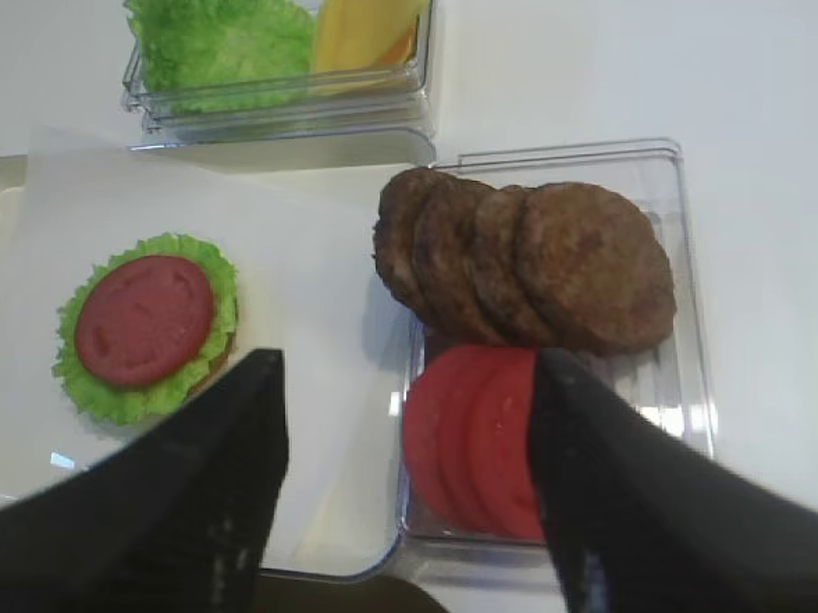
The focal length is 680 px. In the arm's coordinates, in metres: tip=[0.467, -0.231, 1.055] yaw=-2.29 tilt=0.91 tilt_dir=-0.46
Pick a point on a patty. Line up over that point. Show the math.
Patty: at (590, 256)
Going straight down, the gripper lands at: (557, 536)
Offset right in the picture ≈ 0.032 m
Offset up in the picture ≈ 0.123 m
Picture right, in the arm's axes = (cos(yaw), sin(yaw)) = (cos(-2.29), sin(-2.29)) = (-0.659, -0.752)
Picture up, in the arm's axes = (-sin(yaw), cos(yaw)) = (0.752, -0.659)
Move = offset right * picture right + offset up * picture up = 0.032 * (-0.659, -0.752) + 0.123 * (0.752, -0.659) = (0.071, -0.105) m
New position = tip + move = (0.467, -0.231) + (0.071, -0.105) = (0.538, -0.336) m
Distance to move = sqrt(0.071^2 + (-0.105)^2) = 0.127 m
Lined up to begin with (within 0.02 m)? 0.127 >= 0.02, so no
